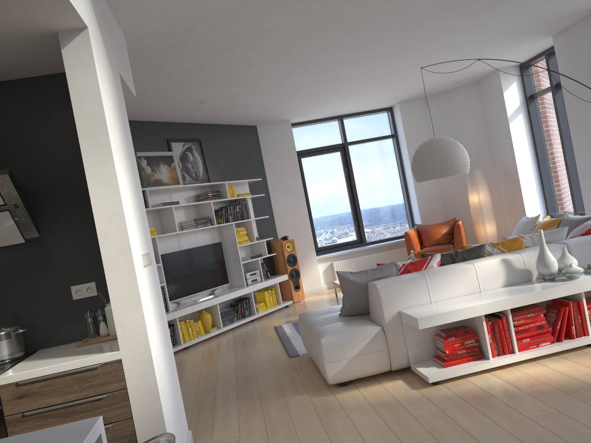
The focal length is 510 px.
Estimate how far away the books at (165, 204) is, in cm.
670.0
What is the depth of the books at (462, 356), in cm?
382.4
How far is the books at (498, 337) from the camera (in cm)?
381.0
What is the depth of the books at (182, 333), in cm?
637.6
